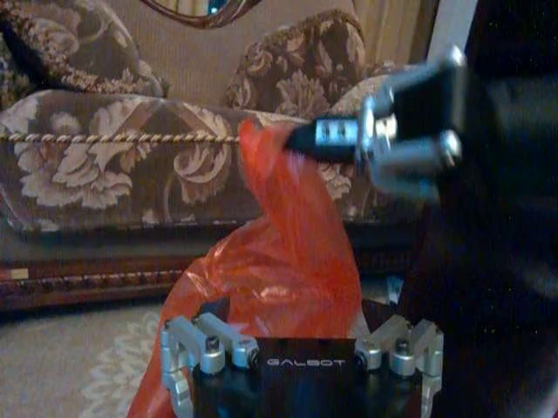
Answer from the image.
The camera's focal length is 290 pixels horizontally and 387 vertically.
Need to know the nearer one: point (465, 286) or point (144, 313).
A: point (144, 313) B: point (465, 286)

B

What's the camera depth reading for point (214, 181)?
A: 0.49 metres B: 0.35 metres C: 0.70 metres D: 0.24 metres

C

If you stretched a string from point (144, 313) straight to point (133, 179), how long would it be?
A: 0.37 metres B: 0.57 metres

A

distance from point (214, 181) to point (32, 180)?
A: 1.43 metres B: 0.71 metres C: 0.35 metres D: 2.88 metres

C

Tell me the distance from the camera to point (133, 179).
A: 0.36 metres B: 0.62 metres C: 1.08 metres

B

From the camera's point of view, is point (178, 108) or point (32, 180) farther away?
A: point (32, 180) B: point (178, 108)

B

